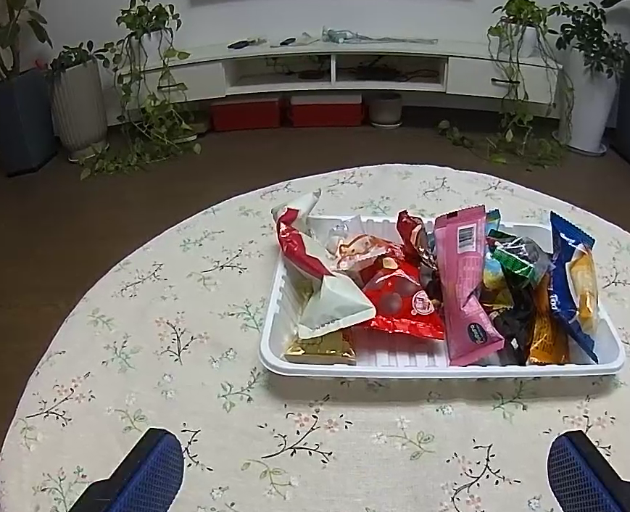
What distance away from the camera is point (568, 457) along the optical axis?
0.275 ft

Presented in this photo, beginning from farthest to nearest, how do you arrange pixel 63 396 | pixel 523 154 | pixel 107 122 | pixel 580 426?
pixel 107 122, pixel 523 154, pixel 63 396, pixel 580 426

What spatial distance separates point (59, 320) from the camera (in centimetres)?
113.1

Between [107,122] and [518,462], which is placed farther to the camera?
[107,122]

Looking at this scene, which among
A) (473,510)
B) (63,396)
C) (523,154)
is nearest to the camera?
(473,510)

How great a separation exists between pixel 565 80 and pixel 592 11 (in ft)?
1.31

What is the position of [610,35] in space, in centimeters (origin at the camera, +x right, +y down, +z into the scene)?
(137.0, -113.0, 163.1)

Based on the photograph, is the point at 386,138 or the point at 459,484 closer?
the point at 459,484

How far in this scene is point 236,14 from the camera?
75.79 inches

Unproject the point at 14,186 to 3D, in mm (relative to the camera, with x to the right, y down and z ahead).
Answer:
(-1578, -409, 1952)

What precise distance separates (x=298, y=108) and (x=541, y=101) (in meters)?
1.11

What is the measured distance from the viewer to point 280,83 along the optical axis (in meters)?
1.94

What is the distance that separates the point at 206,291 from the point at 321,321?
0.505ft

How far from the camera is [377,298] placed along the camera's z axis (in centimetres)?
34.1

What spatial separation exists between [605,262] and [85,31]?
2410mm

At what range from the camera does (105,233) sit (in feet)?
4.78

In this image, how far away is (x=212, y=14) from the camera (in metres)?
1.92

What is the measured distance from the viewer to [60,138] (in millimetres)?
1978

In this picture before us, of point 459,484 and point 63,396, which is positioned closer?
point 459,484

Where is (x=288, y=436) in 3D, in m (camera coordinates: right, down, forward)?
(-0.020, 0.124, 0.293)

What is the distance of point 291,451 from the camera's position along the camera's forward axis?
11.14 inches

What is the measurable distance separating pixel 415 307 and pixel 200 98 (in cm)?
182.6
